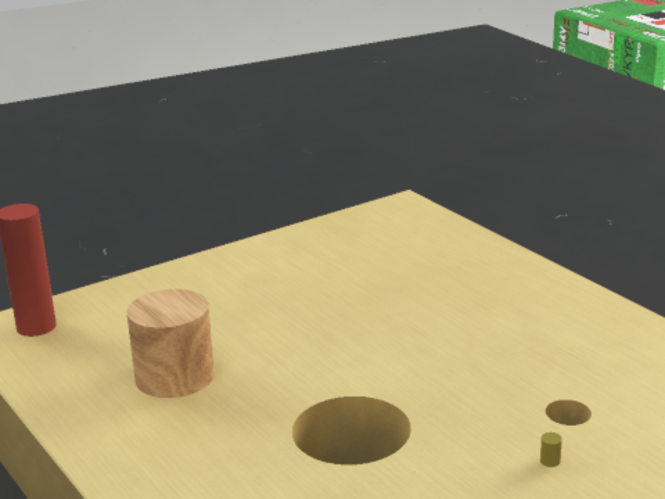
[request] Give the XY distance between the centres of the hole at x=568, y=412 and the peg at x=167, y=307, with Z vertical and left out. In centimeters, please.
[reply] 11.9
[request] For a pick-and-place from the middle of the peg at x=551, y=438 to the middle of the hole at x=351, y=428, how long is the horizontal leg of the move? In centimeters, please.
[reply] 5.7
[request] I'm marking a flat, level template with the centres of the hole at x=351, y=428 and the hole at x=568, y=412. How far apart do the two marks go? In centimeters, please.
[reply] 6.3
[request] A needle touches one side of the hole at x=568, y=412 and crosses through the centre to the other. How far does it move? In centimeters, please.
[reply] 1.3
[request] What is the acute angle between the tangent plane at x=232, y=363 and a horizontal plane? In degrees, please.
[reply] 0
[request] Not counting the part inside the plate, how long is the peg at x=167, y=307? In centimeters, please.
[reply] 2.4
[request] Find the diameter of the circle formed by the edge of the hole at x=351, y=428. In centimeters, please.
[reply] 3.4
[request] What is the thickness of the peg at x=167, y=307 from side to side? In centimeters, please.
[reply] 2.4
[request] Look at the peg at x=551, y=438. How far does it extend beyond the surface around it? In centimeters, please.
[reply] 0.7
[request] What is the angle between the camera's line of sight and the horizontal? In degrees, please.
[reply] 26
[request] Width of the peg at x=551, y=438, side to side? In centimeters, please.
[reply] 0.6
